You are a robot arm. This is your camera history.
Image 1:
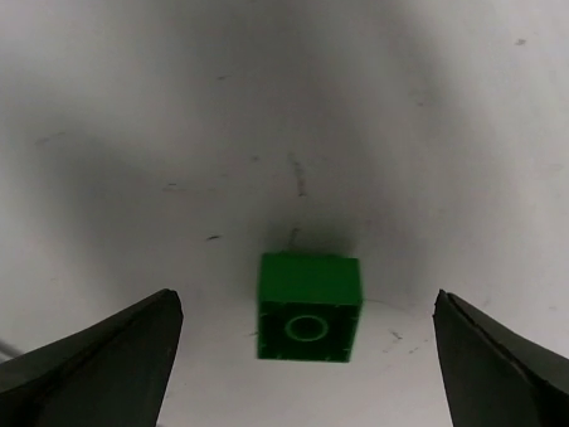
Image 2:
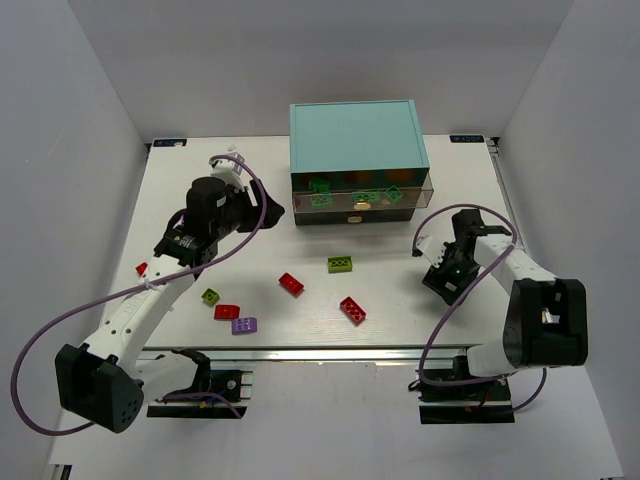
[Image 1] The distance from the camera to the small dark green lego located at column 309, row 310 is 150 mm.
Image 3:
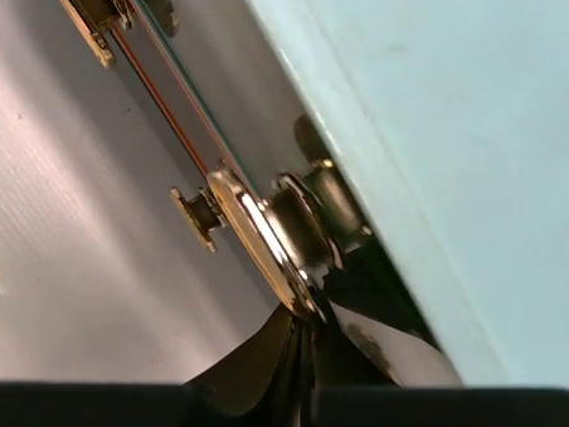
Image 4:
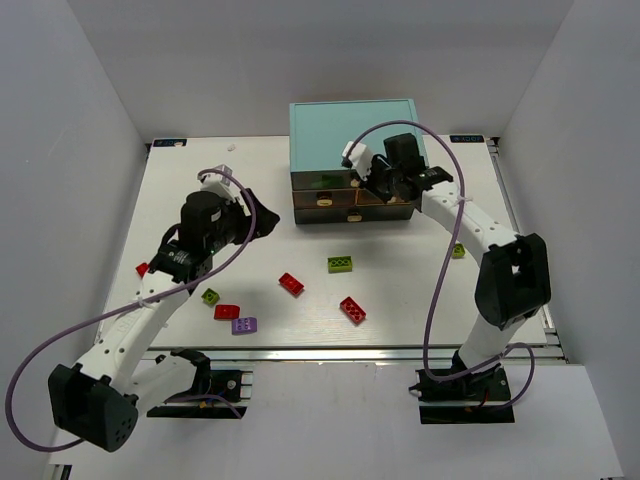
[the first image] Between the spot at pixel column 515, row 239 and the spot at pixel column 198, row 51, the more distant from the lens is the spot at pixel column 515, row 239.
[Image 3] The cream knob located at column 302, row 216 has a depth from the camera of 97 mm.
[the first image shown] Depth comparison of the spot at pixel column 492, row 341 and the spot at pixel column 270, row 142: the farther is the spot at pixel column 270, row 142.
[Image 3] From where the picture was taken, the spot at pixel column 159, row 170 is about 288 mm away.
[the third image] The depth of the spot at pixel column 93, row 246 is 279 mm.
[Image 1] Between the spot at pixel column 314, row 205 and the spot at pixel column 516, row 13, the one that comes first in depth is the spot at pixel column 516, row 13.
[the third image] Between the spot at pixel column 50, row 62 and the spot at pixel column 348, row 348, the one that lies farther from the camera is the spot at pixel column 50, row 62.
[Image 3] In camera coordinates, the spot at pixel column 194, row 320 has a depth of 295 mm.
